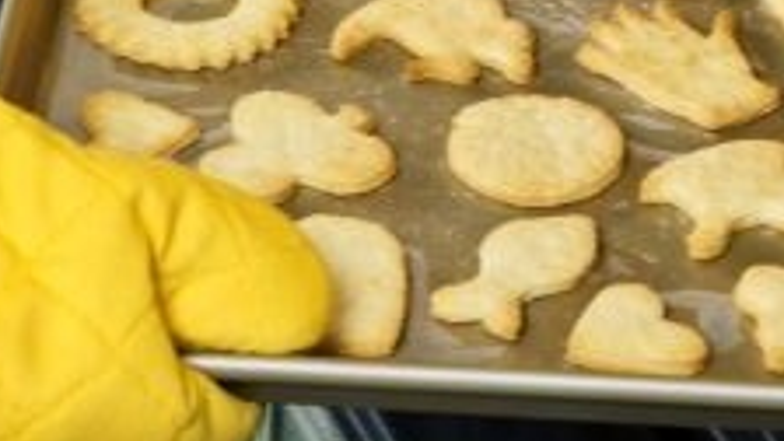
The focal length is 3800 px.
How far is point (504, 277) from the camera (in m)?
1.108
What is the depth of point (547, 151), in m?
1.159
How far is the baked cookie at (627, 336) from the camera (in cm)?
107.1
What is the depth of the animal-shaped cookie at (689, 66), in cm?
118.3
